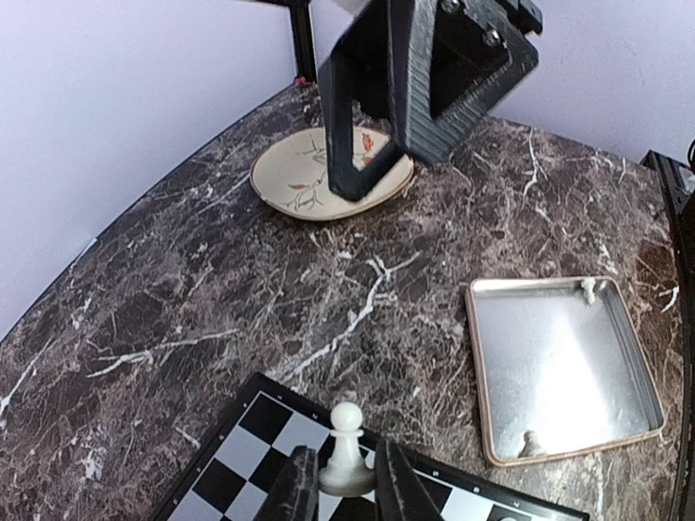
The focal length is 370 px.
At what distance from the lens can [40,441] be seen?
0.255 m

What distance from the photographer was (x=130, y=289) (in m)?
0.375

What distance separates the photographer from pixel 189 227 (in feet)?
1.427

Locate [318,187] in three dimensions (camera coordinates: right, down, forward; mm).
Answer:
(-24, -90, 444)

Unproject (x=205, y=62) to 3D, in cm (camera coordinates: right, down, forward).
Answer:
(-22.1, -33.2, 53.3)

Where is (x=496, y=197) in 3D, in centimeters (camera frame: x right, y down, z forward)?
(19.5, -8.0, 42.6)

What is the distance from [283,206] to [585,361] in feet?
1.139

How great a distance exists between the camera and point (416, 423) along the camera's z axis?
263 mm

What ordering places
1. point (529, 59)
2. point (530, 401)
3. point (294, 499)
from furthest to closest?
point (530, 401) > point (529, 59) > point (294, 499)

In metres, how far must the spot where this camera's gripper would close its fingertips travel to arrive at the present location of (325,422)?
0.174

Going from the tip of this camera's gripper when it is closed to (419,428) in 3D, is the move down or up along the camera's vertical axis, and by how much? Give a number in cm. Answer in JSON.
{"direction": "down", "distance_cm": 7.2}

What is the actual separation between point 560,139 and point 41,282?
0.810m

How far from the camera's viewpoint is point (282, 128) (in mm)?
576

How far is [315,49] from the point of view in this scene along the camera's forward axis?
2.410 feet

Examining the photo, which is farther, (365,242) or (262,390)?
(365,242)

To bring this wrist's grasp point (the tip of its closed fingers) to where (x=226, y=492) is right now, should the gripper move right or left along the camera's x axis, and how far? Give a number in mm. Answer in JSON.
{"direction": "left", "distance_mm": 82}

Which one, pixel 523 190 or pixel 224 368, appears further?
pixel 523 190

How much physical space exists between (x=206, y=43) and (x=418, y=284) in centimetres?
51.1

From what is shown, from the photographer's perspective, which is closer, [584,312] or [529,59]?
[529,59]

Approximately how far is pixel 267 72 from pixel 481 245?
55.5cm

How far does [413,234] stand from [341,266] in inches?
3.40

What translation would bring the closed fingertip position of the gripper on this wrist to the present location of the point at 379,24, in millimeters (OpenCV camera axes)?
(16, -158, 48)

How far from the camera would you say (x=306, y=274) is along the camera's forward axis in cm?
37.0

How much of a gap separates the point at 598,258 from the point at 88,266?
2.021 feet

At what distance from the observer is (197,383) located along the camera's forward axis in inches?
11.74

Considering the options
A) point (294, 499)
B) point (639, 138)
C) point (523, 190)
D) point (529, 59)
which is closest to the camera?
point (294, 499)

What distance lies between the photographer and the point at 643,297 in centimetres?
30.7
